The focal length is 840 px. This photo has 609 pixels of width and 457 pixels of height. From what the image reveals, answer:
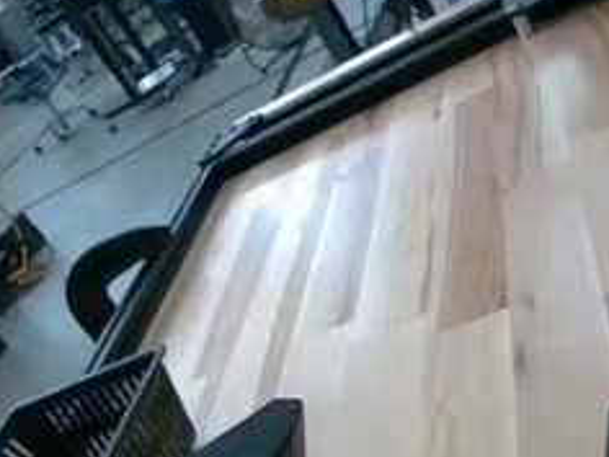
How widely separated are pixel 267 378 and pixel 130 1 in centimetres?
505.2

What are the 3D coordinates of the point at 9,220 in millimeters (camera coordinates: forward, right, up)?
(4608, -1537, 27)

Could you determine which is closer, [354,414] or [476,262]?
[354,414]

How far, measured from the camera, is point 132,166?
4904 millimetres

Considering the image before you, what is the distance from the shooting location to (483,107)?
60.2cm

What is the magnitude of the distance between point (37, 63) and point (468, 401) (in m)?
5.221

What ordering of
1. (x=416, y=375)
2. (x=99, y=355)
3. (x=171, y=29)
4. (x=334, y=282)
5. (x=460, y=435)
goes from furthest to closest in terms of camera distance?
1. (x=171, y=29)
2. (x=99, y=355)
3. (x=334, y=282)
4. (x=416, y=375)
5. (x=460, y=435)

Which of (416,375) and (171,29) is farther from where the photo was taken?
(171,29)

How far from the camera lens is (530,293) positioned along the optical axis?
384 mm

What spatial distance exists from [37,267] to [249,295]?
400.8cm

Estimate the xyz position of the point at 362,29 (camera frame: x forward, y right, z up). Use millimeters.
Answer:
(1967, 139, 452)

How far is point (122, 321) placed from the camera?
0.613 m

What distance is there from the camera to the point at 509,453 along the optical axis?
0.307m

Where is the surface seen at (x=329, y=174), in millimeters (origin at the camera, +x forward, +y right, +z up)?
(668, 21, 41)

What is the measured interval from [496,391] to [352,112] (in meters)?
0.460

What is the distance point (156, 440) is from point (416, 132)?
0.332 meters

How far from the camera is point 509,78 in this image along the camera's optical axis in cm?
62.4

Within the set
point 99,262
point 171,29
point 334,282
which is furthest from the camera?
point 171,29

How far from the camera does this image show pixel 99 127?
5482 mm

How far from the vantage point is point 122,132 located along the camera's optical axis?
212.29 inches

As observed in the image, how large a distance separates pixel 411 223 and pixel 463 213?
38 millimetres

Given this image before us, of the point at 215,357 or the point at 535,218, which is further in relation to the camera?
the point at 215,357

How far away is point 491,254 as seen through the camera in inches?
17.03
